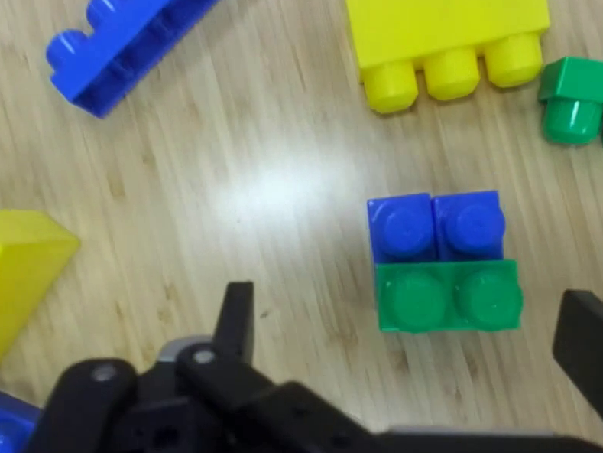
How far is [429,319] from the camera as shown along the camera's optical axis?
23.9 cm

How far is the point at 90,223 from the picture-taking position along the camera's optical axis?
33.8 centimetres

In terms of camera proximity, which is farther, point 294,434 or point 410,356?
point 410,356

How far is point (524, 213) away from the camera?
308mm

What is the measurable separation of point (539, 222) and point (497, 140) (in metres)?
0.05

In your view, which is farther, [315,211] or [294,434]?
[315,211]

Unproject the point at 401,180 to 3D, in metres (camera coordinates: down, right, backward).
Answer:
(-0.026, 0.056, -0.315)

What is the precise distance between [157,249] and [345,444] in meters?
0.27

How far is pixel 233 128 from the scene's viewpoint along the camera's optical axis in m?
0.33

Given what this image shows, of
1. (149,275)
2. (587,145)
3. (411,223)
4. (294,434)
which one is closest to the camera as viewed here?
(294,434)

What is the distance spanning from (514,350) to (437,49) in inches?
6.63

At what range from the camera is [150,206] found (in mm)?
334

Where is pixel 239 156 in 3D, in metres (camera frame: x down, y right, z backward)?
(-0.040, -0.036, -0.326)

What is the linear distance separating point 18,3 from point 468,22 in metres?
0.26

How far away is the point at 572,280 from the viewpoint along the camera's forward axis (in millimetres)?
307

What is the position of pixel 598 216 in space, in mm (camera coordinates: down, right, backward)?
(-6, 161, -304)

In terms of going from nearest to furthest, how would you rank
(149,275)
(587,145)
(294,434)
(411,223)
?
(294,434)
(411,223)
(587,145)
(149,275)

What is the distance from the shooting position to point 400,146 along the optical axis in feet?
1.03

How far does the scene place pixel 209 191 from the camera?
1.079 ft

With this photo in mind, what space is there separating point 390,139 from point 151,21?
0.14 m

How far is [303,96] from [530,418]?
8.74 inches

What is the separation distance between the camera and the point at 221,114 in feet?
1.07

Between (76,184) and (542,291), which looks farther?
(76,184)
